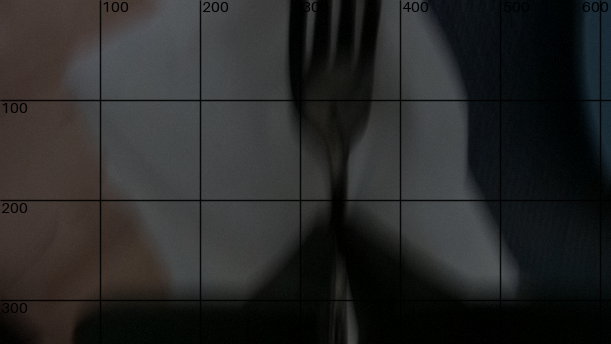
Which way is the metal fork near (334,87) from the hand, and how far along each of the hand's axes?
0.1 cm to the left, 4.7 cm up, 1.7 cm forward

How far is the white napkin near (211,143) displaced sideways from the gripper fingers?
4.9 cm to the left

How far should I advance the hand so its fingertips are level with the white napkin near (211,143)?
2.3 cm

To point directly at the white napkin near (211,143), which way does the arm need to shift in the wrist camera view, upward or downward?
Up

